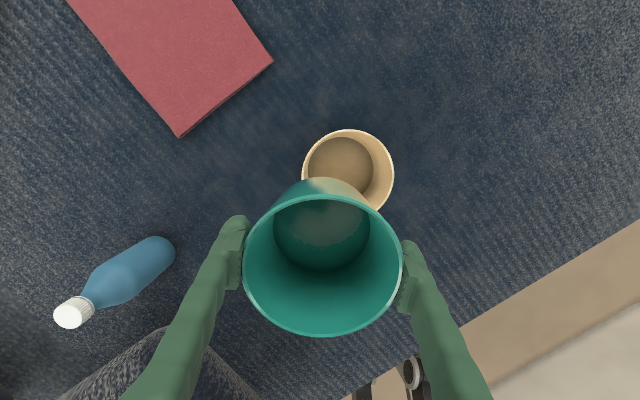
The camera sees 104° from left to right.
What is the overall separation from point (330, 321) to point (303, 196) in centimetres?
9.1

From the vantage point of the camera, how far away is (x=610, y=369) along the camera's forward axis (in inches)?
49.03

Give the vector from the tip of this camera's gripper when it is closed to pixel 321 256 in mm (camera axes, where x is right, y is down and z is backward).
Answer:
(0, 13, -38)

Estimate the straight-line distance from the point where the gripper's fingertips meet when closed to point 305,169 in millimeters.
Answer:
218

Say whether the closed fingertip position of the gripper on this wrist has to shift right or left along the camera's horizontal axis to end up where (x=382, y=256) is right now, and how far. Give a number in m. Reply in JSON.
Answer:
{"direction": "right", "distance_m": 0.042}

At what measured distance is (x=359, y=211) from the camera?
19.9 cm

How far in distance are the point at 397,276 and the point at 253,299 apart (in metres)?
0.086

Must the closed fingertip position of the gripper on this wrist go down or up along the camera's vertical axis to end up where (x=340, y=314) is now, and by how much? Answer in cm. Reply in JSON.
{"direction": "down", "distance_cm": 4.3}

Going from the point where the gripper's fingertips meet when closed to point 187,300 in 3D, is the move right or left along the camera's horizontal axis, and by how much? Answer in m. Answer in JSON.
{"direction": "left", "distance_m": 0.051}

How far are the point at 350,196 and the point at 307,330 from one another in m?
0.090

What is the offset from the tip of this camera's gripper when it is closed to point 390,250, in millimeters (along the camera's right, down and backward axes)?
(43, -3, 16)

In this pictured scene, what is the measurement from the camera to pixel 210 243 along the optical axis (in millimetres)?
466

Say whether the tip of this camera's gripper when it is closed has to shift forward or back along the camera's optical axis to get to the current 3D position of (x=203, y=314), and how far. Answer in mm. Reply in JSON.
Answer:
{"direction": "back", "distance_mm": 81}

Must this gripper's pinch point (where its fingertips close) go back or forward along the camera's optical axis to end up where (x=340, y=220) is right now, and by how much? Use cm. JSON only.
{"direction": "forward", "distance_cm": 2.8}

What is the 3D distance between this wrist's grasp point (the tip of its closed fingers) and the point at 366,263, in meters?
0.043

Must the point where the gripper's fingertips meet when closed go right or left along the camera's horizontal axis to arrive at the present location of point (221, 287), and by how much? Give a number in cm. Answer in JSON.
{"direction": "left", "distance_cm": 4.6}

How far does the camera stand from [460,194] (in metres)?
0.465

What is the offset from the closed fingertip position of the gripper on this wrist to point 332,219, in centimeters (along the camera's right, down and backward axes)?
(0.9, -1.9, -2.8)

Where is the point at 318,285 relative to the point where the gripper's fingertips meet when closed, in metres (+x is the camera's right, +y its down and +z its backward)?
(-0.002, 0.033, -0.026)

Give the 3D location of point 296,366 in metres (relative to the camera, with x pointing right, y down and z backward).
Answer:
(-0.049, 0.351, -0.533)
